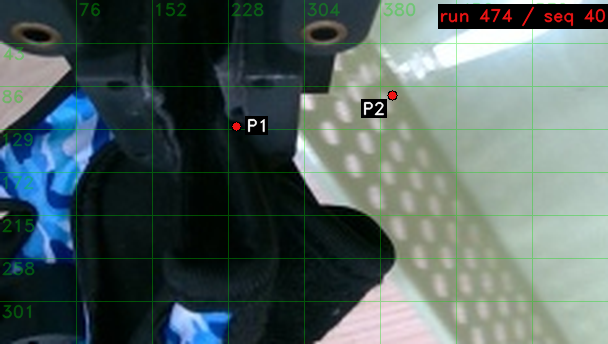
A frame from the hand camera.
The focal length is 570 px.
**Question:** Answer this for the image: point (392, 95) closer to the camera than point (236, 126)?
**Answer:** nope

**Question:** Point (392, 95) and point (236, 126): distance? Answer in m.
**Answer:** 0.167 m

